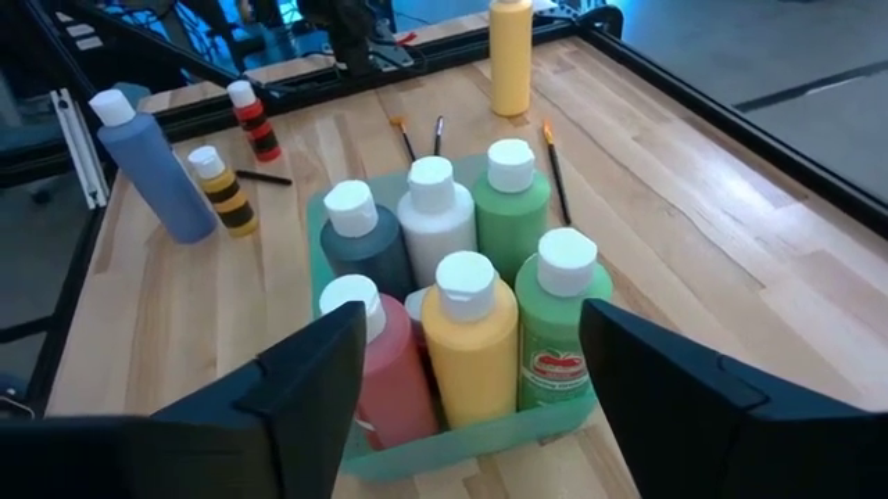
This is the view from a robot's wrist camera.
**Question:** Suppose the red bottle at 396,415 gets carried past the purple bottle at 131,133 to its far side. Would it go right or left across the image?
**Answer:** left

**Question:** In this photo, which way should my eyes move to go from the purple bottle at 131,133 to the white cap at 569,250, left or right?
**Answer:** right

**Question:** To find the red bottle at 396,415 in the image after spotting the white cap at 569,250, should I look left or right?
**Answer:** left

